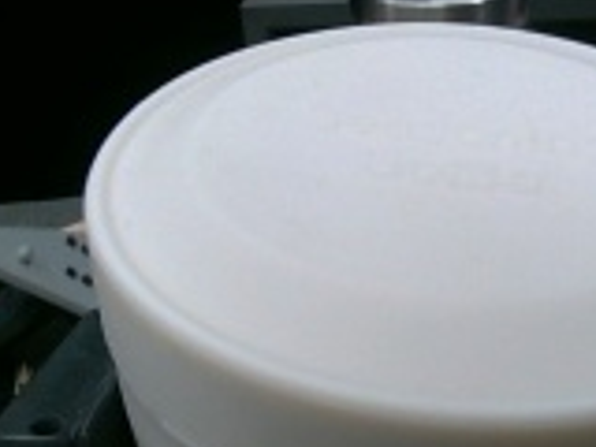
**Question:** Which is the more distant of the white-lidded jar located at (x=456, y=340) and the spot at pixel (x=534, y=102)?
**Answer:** spot at pixel (x=534, y=102)

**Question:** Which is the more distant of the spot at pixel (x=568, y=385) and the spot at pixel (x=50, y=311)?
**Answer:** spot at pixel (x=50, y=311)

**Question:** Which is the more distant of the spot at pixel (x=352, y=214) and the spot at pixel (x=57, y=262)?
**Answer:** spot at pixel (x=57, y=262)

